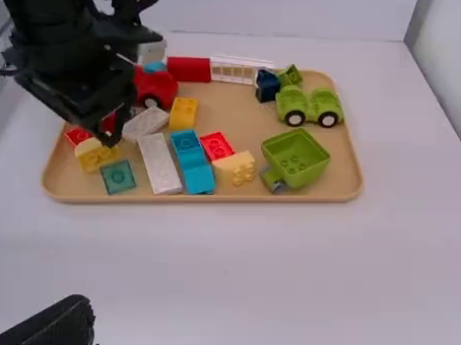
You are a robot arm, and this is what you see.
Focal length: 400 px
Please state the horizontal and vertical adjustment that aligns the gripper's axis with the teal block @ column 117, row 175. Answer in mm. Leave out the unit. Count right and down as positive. (-196, 135)
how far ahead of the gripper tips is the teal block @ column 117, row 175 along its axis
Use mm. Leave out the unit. 344
